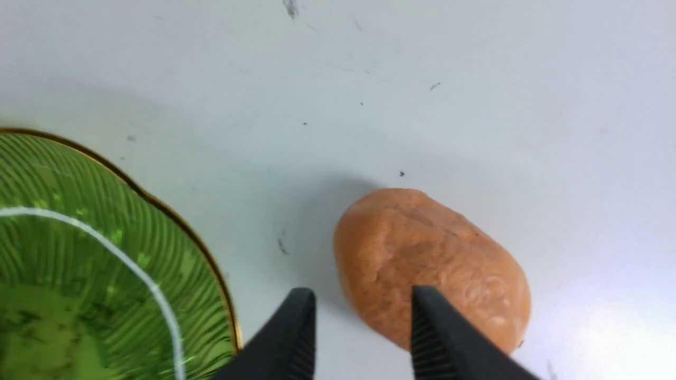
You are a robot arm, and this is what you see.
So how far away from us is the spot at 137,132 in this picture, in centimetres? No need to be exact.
The depth is 24cm.
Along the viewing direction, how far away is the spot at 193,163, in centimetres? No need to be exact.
Depth: 24cm.
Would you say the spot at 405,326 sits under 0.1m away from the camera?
No
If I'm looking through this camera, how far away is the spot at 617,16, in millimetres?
Close to 256mm.
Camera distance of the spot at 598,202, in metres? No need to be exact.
About 0.24m from the camera.
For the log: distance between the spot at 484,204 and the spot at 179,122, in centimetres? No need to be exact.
About 16cm.
